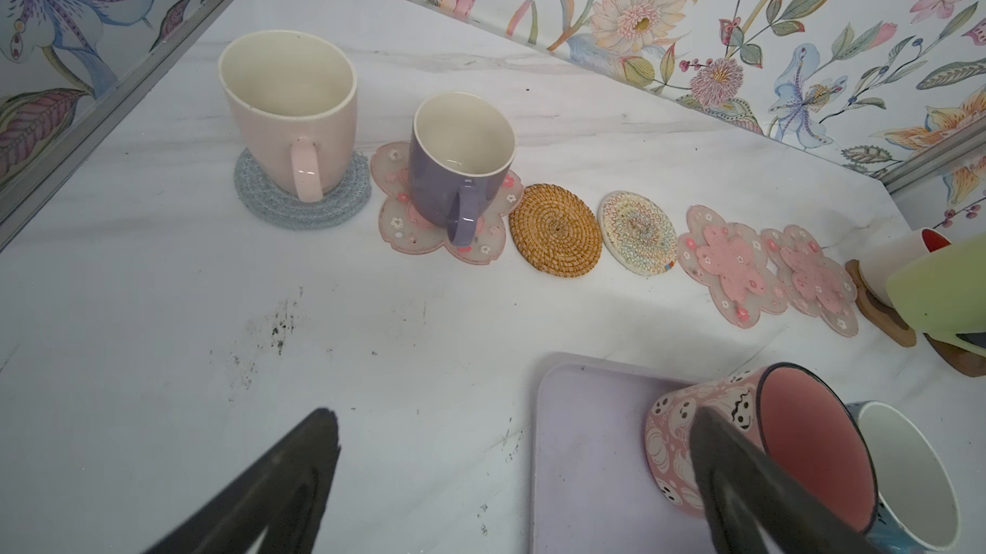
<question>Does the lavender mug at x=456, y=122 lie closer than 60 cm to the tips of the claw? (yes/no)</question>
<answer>Yes</answer>
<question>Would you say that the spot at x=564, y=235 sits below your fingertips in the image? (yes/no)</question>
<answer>No.</answer>
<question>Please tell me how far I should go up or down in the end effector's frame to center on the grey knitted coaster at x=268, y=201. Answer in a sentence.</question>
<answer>It's 3.3 cm down.</answer>
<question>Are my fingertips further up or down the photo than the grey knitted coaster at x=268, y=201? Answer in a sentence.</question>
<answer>In the photo, the fingertips appear further down.</answer>
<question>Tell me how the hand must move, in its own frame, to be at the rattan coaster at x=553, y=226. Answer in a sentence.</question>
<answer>Shift 4.6 cm to the right, 9.0 cm down and 28.6 cm forward.</answer>
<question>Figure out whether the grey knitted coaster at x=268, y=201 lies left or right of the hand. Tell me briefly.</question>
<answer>Left, no doubt.</answer>
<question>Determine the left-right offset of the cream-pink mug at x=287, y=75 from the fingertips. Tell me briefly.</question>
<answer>Looks like 16.9 cm to the left.</answer>
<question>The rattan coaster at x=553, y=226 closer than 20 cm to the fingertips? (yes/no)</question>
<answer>No</answer>
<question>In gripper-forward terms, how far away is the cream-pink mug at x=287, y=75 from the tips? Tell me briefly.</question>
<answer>Looks like 23.6 cm.</answer>
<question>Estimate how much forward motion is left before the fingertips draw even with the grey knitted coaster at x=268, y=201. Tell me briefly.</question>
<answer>The grey knitted coaster at x=268, y=201: 21.9 cm.</answer>
